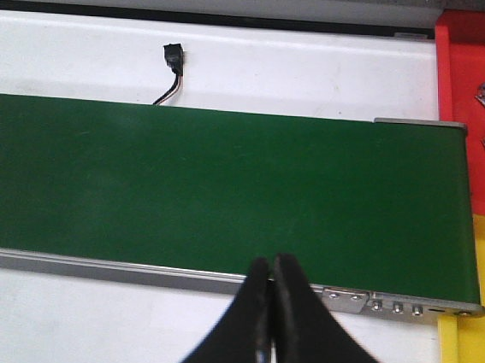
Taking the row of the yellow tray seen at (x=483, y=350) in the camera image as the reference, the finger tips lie above it.
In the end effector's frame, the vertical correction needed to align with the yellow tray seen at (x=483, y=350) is 18.0 cm down.
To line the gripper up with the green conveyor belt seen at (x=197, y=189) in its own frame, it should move 6.6 cm left and 6.3 cm down.
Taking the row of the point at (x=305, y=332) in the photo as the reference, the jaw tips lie above it.
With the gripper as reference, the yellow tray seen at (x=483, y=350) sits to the right.
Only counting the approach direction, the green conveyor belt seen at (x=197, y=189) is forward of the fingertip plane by 22.5 cm.
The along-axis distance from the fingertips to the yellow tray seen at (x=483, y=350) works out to 17.2 cm.
